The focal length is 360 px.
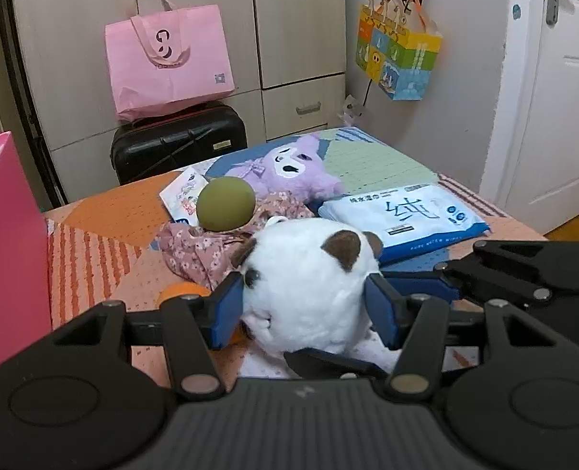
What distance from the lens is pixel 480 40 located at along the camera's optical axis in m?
0.654

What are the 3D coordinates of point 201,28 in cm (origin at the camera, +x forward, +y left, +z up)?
(79.2, 23.3, 52.6)

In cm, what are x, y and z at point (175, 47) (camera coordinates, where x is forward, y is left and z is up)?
(78.0, 29.4, 46.6)

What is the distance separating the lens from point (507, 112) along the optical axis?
2.335 feet

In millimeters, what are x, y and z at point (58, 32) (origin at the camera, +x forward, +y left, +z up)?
(678, 617, 508)

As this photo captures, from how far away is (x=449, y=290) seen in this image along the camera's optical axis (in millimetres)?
167

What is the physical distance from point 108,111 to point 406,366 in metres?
1.038

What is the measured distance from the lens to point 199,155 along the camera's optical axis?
0.857 meters

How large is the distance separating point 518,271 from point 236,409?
5.95 inches

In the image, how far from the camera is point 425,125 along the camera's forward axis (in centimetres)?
94.5

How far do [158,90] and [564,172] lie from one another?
130.2 cm

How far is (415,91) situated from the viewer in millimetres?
852

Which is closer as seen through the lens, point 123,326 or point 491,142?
point 123,326

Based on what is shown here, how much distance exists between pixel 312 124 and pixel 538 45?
0.830 meters

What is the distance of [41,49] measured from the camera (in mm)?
677

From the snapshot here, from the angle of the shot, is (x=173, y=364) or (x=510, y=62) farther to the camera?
(x=510, y=62)

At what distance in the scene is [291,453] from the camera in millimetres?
46

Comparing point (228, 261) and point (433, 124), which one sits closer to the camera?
point (228, 261)

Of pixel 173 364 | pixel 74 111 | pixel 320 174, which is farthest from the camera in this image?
pixel 74 111

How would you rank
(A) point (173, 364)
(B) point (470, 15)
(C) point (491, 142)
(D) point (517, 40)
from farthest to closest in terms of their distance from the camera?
(C) point (491, 142), (B) point (470, 15), (D) point (517, 40), (A) point (173, 364)

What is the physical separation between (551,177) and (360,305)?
45.81 inches

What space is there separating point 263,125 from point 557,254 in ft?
3.676

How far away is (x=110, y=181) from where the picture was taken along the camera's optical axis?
0.992 metres
